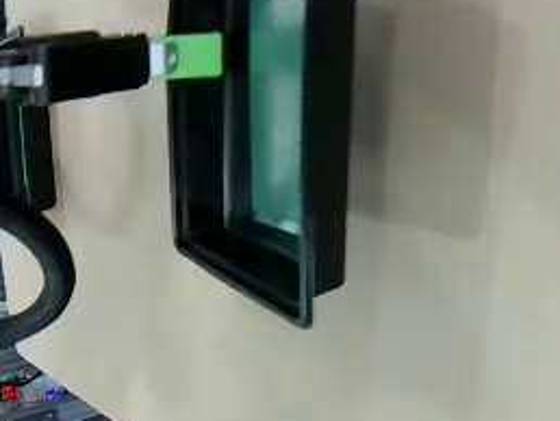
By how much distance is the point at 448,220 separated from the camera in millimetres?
358

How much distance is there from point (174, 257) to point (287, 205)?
204mm

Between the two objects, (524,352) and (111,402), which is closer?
(524,352)

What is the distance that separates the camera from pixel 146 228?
23.56 inches

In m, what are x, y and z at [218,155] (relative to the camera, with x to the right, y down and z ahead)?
(-0.035, -0.031, 0.434)

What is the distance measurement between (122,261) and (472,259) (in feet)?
1.204

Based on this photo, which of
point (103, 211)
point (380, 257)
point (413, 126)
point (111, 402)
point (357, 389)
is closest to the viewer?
point (413, 126)

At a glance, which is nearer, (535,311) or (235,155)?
(535,311)

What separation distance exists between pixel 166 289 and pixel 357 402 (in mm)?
212

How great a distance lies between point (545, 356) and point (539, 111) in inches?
4.22

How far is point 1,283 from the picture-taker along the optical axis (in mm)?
1901

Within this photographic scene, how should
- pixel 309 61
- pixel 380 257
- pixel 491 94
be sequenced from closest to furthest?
pixel 309 61 → pixel 491 94 → pixel 380 257

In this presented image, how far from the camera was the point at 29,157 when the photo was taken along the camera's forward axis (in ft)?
2.351

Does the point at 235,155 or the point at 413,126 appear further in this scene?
the point at 235,155

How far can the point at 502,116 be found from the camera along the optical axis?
32.7cm

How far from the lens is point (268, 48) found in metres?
0.384

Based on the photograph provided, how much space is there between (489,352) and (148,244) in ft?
1.064

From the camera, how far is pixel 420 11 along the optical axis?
356 mm

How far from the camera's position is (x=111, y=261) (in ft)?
2.163

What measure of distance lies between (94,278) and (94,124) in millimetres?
141

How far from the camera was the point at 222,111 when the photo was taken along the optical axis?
0.427 m

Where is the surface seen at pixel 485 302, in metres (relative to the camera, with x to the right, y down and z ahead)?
(0.094, 0.041, 0.345)

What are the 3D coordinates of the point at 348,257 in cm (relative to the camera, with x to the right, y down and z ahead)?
(3.7, 2.5, 41.7)
